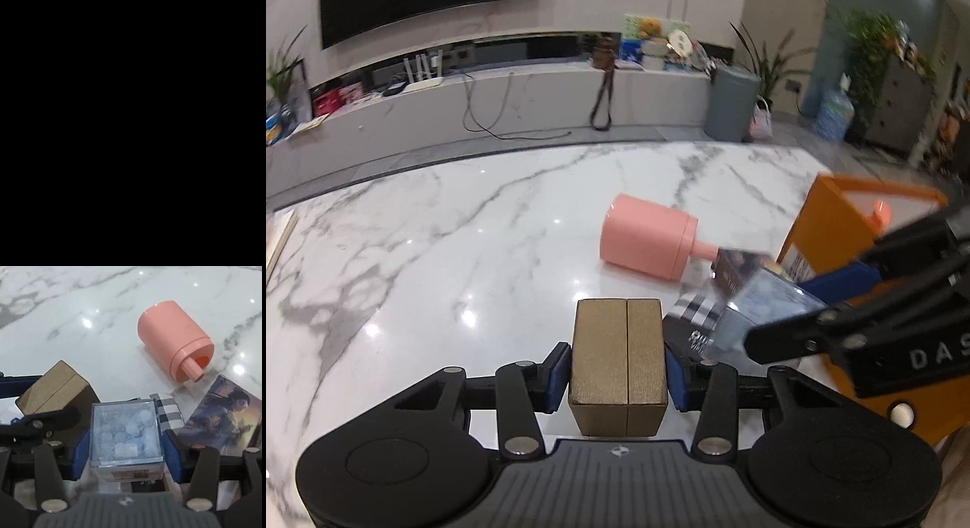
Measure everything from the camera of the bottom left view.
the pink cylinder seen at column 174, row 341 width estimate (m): 0.060
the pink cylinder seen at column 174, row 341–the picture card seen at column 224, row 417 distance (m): 0.083
